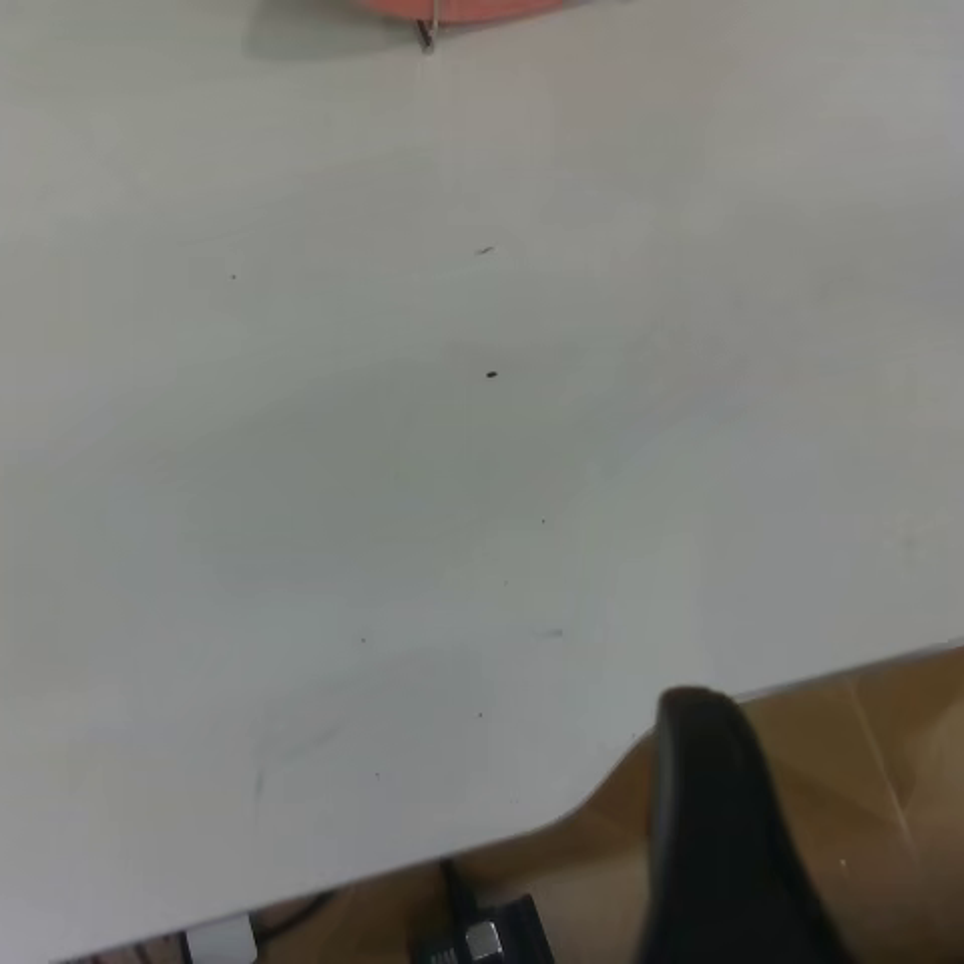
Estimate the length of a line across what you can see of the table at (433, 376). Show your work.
Actual span ≈ 30.7 cm
Edge pixels: (433, 57), (433, 856)
Span in the image = 856 - 57 = 799 px
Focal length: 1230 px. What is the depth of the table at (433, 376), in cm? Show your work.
Distance = focal length * actual span / span in the image = 1230 * 30.7 / 799 = 47.3 cm
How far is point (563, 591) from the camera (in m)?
0.424
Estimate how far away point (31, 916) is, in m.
0.397
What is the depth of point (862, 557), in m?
0.426
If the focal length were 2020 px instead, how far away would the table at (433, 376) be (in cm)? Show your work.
Distance = focal length * actual span / span in the image = 2020 * 30.7 / 799 = 77.6 cm
